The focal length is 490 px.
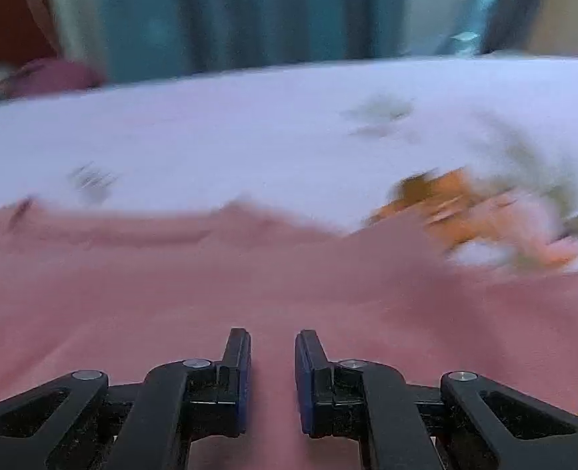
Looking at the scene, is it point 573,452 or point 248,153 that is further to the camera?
point 248,153

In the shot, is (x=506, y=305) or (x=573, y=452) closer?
(x=573, y=452)

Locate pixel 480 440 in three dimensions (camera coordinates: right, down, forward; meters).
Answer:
(0.030, 0.032, 0.069)

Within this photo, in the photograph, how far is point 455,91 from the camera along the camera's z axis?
1.320ft

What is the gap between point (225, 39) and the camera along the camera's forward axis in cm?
126.2

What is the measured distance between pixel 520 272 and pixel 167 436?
0.233 m

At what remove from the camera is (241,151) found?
36.8 cm

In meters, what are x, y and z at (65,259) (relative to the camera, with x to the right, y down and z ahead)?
(-0.138, 0.016, 0.287)

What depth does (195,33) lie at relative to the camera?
4.115ft

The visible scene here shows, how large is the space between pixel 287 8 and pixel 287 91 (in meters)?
0.891

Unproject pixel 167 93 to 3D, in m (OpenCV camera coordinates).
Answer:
(-0.120, -0.141, 0.472)

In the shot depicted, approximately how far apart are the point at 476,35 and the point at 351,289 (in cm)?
111.4

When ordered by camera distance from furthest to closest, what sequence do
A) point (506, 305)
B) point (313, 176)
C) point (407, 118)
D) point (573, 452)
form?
point (407, 118) > point (313, 176) > point (506, 305) > point (573, 452)

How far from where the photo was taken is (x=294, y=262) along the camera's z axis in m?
0.266

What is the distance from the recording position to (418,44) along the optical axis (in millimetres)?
1243

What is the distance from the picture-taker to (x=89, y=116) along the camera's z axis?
45.9 cm

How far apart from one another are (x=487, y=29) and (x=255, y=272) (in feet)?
3.646

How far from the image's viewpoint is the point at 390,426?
2.91 inches

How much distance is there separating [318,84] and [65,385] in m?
0.395

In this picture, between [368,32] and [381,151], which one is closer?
[381,151]

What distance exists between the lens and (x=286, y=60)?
1.288 metres

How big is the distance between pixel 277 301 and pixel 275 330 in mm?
41

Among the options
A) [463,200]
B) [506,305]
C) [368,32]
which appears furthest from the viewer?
[368,32]
